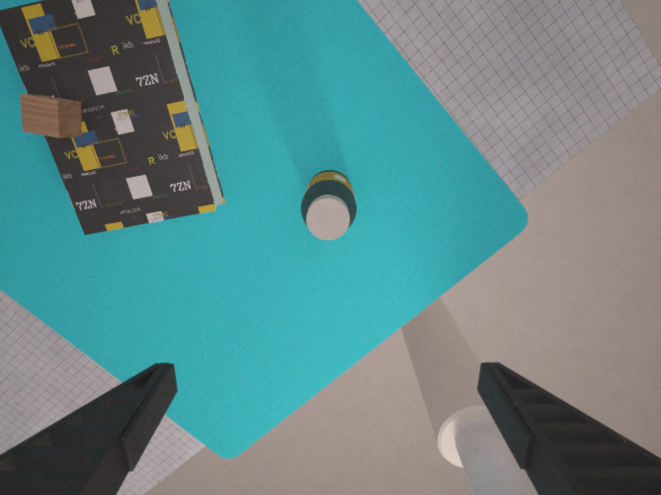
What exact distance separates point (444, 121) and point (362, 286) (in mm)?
175

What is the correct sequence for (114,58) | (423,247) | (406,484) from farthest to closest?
(406,484) > (423,247) > (114,58)

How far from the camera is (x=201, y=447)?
46.0 cm

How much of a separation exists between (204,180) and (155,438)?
1.073ft

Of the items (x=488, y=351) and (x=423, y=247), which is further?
(x=488, y=351)

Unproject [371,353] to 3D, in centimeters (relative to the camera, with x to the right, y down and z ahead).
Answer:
(15.2, 38.4, 139.2)

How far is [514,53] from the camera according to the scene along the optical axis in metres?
0.320

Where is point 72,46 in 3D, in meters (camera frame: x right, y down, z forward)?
(-0.200, -0.156, 0.295)

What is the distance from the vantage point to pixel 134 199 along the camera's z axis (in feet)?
1.092

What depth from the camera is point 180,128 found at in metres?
0.314

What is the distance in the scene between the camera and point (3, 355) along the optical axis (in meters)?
0.422

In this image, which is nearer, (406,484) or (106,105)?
(106,105)

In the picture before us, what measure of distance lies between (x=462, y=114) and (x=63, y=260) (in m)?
0.411

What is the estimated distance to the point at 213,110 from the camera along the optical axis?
1.106 ft

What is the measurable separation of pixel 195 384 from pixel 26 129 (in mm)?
293

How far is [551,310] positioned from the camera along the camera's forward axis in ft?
4.360

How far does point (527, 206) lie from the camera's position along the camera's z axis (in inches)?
47.72

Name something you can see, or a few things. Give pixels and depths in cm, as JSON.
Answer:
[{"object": "book", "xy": [122, 101], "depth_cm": 30.7}, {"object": "bottle", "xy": [328, 205], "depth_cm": 26.0}, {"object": "block", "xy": [50, 116], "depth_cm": 28.5}]
